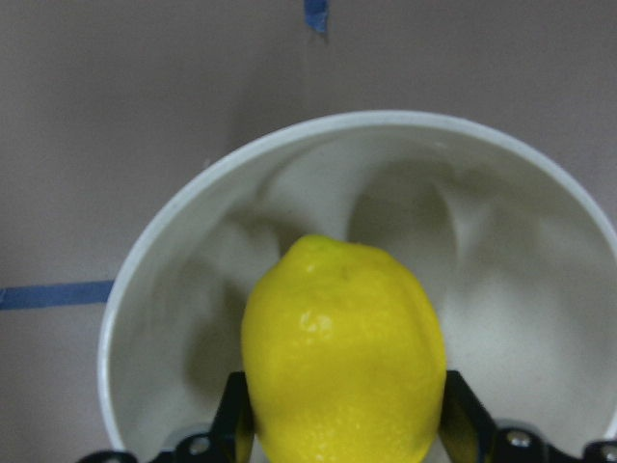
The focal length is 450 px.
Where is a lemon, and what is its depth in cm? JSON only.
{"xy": [343, 351], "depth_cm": 12.1}
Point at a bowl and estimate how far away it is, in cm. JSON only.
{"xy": [508, 246], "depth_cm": 15.9}
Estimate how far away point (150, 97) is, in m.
0.168
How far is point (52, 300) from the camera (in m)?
0.189
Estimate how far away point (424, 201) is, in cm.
17.6
